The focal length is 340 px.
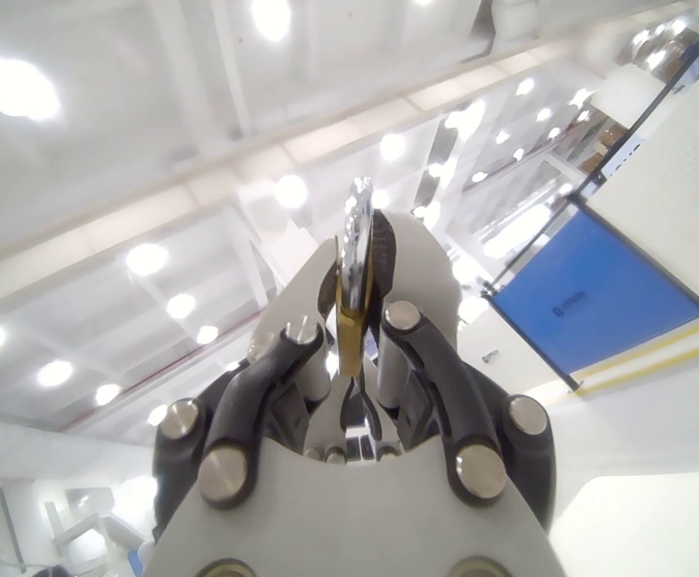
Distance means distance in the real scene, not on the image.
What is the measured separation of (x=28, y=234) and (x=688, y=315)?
462.7 cm

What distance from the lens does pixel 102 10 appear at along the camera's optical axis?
1.89 m

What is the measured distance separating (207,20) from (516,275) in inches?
127.17

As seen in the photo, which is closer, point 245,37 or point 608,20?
point 245,37

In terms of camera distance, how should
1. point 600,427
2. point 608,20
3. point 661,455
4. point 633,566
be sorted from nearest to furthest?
1. point 633,566
2. point 661,455
3. point 600,427
4. point 608,20

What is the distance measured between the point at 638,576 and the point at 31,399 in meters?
5.51

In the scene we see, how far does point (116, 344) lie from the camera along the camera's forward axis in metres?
4.19

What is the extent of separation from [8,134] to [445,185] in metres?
4.72

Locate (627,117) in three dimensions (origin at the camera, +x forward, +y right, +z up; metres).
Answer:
(4.564, 4.217, 2.559)

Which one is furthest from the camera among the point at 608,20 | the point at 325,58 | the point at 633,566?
the point at 608,20

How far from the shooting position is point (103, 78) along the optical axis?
2190mm

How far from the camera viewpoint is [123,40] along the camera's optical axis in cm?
207.7

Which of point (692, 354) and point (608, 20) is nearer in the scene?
point (692, 354)

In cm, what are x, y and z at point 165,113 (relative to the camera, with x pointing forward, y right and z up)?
(260.1, -151.2, 140.6)

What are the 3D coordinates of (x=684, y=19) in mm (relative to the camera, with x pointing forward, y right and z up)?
(4491, 5598, 4401)

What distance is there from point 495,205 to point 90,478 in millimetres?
8090

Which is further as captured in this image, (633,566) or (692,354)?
(692,354)

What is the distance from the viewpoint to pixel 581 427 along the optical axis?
243.8cm

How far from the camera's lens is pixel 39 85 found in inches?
78.99

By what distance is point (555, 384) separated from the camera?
3.23 m

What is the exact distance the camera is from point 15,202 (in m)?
2.46

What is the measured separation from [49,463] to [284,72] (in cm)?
561.6

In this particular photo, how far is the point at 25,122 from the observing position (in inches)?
83.56
